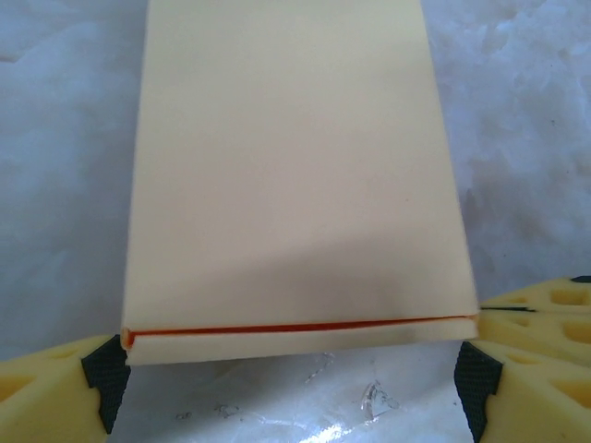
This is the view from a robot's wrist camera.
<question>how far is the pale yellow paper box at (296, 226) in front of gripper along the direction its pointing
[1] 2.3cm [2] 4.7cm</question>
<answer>1</answer>
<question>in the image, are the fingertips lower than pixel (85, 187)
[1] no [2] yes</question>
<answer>2</answer>
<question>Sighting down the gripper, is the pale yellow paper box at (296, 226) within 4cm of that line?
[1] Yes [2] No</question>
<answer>1</answer>
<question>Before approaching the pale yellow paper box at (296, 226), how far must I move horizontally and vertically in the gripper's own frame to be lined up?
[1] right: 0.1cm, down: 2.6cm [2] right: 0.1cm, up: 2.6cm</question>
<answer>2</answer>
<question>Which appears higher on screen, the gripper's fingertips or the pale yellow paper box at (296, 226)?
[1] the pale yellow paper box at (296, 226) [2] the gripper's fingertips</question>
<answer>1</answer>
